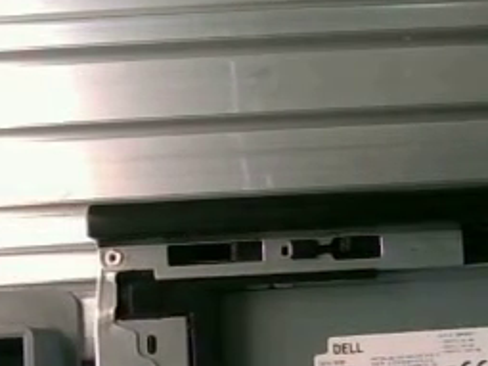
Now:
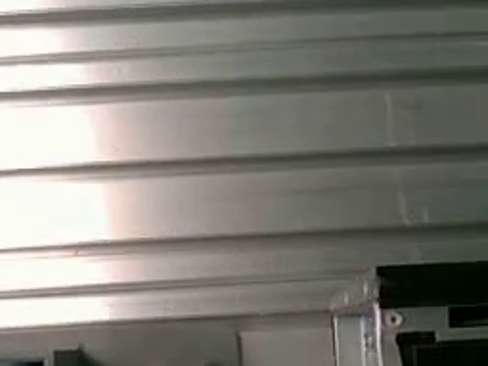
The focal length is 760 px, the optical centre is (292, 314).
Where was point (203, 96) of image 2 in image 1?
[47, 63]
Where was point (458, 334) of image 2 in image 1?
[177, 272]
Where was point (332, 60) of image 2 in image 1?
[176, 26]
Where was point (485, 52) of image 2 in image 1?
[330, 18]
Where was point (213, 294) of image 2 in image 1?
[55, 259]
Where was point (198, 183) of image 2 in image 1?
[41, 148]
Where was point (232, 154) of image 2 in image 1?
[75, 120]
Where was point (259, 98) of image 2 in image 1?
[103, 64]
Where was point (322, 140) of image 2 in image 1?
[165, 106]
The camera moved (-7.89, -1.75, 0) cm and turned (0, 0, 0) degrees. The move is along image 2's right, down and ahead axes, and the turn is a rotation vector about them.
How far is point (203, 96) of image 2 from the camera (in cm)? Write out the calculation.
In image 1: (47, 63)
Lens distortion: small
Without the rotation = (47, 63) rotated by (0, 0, 0) degrees = (47, 63)
Disparity in x = 47 - 203 = -156 px
Pixels from centre = 47 - 292 = -245 px
Depth = (focal length · move right - pixels from centre · move ahead) / disparity = (760 · (-7.89) - (-245) · 0) / (-156) = (-5996.4 - 0) / (-156) = -5996.4 / (-156) = 38.4 cm
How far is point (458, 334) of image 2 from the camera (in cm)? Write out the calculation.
In image 1: (177, 272)
Lens distortion: small
Without the rotation = (177, 272) rotated by (0, 0, 0) degrees = (177, 272)
Disparity in x = 177 - 458 = -281 px
Pixels from centre = 177 - 292 = -115 px
Depth = (focal length · move right - pixels from centre · move ahead) / disparity = (760 · (-7.89) - (-115) · 0) / (-281) = (-5996.4 - 0) / (-281) = -5996.4 / (-281) = 21.3 cm
